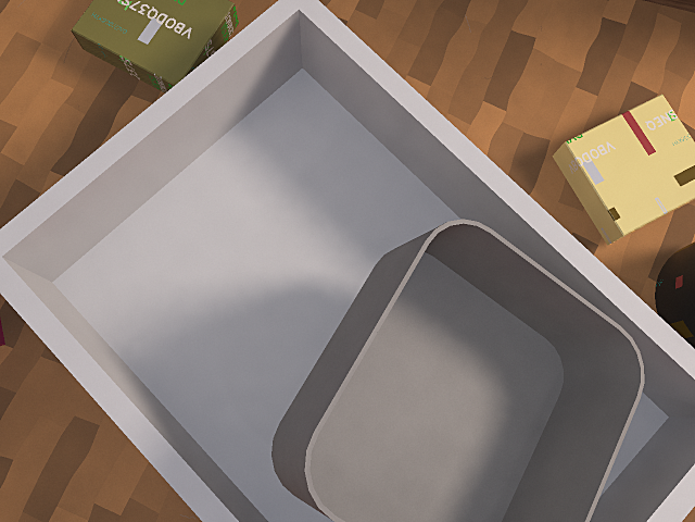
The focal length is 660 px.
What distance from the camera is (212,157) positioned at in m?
0.471

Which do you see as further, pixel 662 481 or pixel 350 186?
pixel 350 186

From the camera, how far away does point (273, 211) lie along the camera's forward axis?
46.3 centimetres

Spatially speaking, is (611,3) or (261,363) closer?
(261,363)

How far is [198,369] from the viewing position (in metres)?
0.436

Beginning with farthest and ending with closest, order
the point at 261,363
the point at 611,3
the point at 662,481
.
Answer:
1. the point at 611,3
2. the point at 261,363
3. the point at 662,481

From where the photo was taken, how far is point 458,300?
16.08 inches

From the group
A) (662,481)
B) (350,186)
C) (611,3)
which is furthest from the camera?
(611,3)

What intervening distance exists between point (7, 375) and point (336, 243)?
0.234 meters

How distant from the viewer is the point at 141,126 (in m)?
0.397

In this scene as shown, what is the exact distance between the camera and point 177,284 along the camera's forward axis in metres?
0.448

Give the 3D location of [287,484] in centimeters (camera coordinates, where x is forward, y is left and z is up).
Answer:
(34.1, 3.1, -11.5)

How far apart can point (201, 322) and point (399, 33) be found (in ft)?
0.858

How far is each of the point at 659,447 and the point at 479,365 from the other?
0.415 ft

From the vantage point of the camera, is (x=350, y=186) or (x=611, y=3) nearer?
(x=350, y=186)

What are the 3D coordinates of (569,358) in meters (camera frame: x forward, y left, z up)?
(0.416, -0.140, -0.061)

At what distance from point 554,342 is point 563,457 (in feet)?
0.242

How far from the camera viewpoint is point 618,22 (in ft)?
1.679

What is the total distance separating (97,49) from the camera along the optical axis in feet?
1.552

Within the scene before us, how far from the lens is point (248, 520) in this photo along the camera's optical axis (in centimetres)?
36.8

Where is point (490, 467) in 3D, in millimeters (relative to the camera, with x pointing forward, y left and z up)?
(395, -86, -123)

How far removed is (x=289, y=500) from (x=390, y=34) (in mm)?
342

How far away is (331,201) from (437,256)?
0.098 metres
